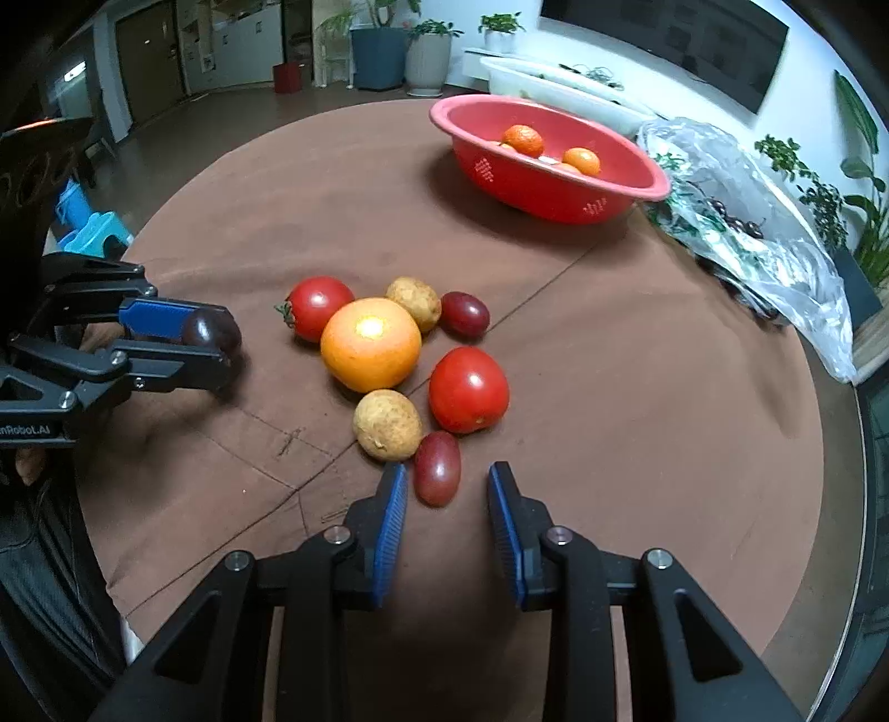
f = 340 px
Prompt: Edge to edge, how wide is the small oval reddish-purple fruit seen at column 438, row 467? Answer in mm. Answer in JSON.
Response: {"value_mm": 18}

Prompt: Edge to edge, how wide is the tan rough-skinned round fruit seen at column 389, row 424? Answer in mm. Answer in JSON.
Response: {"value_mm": 27}

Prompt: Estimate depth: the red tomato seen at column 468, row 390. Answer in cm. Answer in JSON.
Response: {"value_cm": 12.1}

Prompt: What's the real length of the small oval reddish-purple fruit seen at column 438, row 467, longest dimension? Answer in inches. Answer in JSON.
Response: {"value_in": 1.1}

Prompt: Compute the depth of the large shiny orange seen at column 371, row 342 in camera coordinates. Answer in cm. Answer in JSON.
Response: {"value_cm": 11.9}

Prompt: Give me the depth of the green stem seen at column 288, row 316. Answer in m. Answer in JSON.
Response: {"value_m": 0.135}

